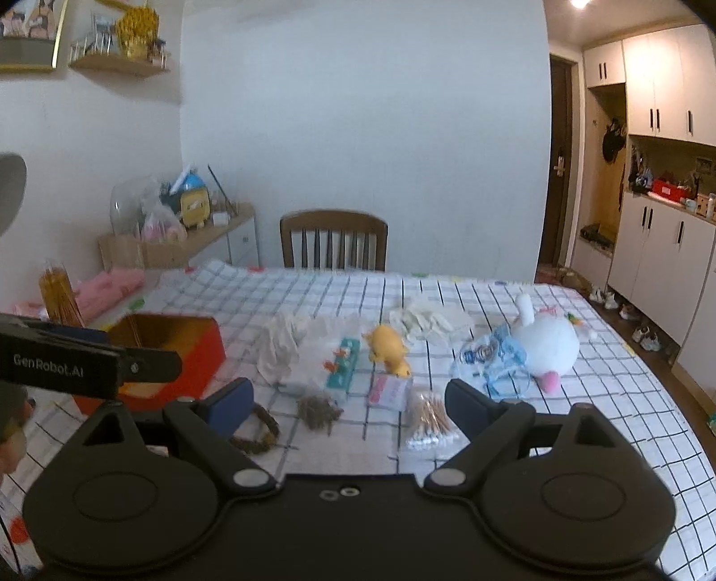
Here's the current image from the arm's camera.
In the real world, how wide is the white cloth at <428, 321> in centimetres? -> 6.2
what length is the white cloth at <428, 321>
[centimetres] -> 13.2
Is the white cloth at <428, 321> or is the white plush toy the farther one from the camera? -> white cloth
